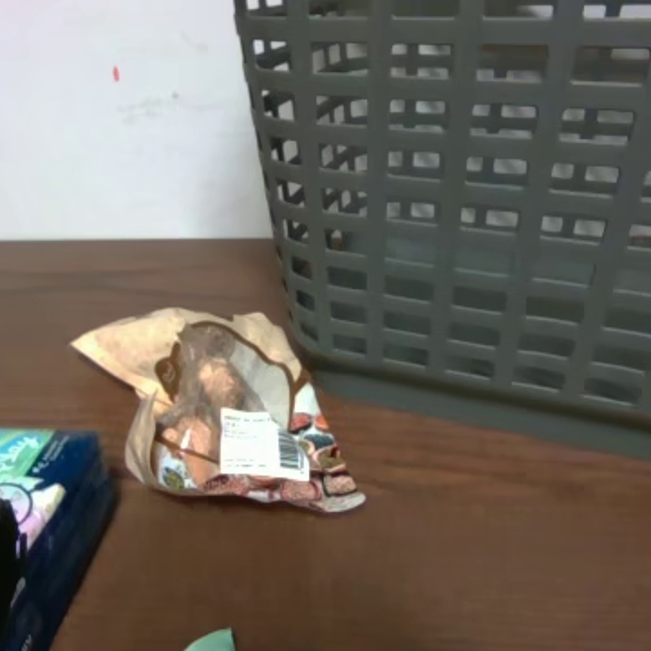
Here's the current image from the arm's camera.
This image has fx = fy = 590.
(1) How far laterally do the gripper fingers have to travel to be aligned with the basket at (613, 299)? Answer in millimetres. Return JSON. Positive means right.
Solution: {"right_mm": 148}
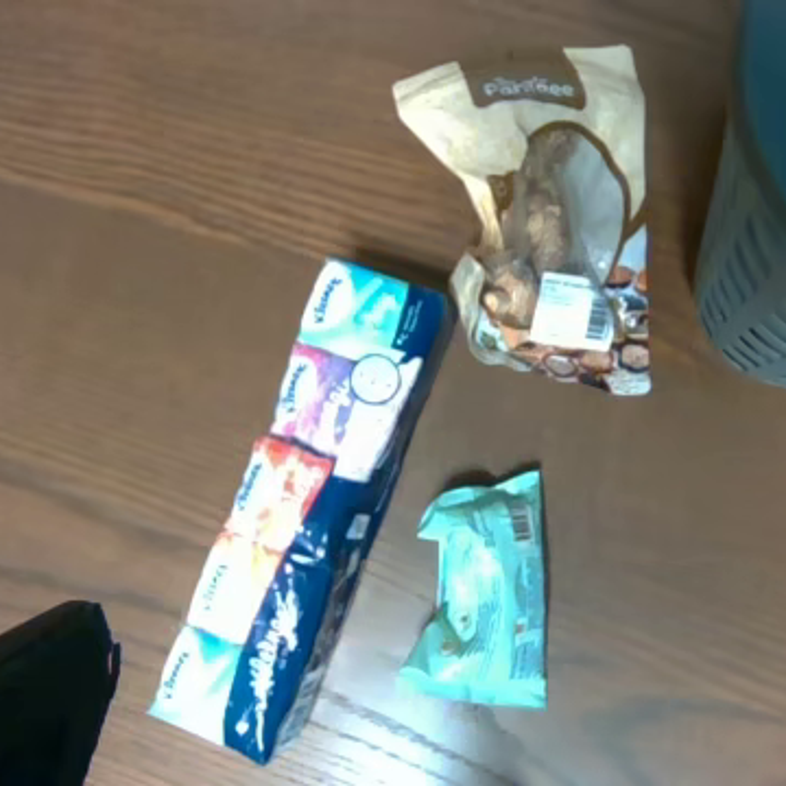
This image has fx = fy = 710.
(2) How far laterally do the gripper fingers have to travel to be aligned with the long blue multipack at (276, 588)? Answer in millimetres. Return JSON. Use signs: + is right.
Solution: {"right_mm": -89}
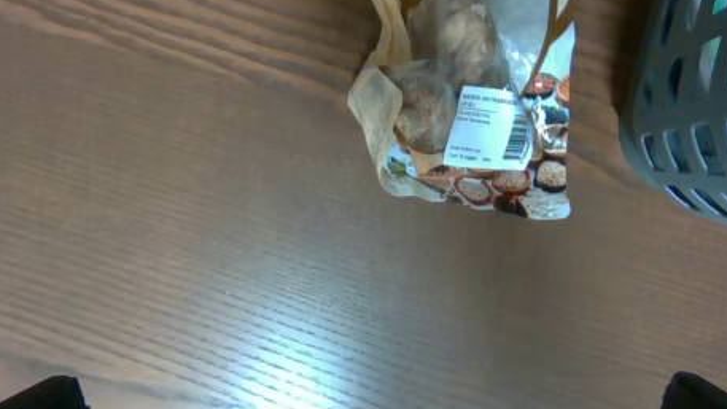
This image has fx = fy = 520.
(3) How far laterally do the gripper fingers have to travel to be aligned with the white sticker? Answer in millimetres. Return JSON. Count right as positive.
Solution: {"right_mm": 81}
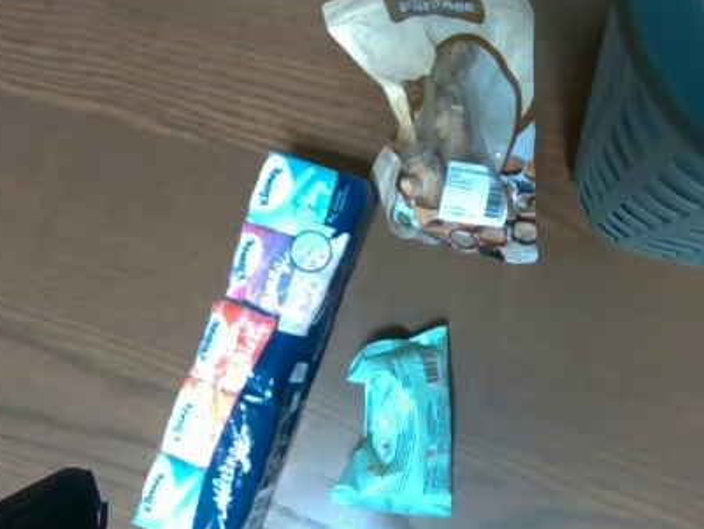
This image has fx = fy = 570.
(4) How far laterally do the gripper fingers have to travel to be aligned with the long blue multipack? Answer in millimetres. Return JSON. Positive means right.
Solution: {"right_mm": -81}
